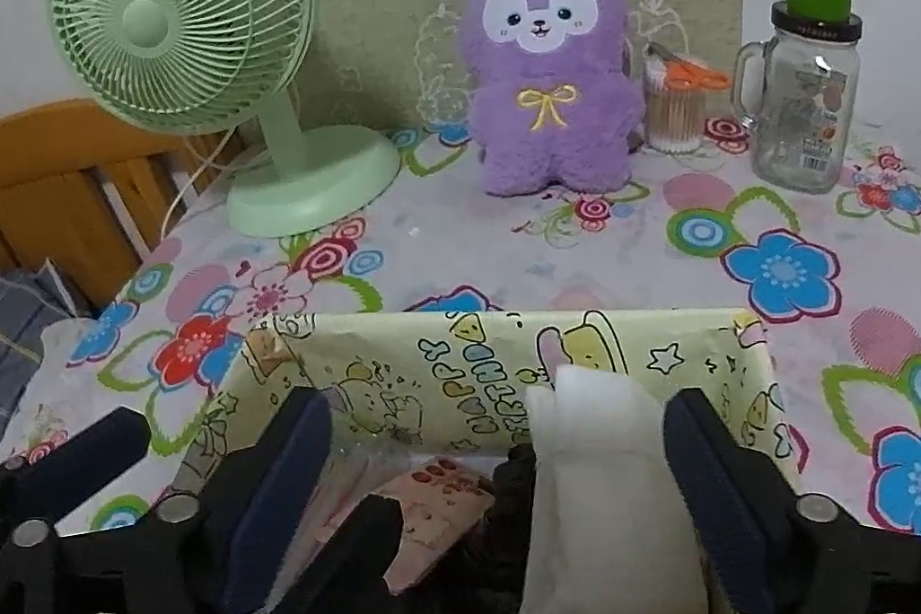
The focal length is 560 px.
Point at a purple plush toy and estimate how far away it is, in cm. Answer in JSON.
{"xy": [556, 109], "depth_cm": 39.5}
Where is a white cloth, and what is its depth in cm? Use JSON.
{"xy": [612, 566], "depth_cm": 13.8}
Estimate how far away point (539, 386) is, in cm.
20.7
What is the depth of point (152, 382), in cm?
32.3
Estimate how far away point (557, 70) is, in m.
0.391
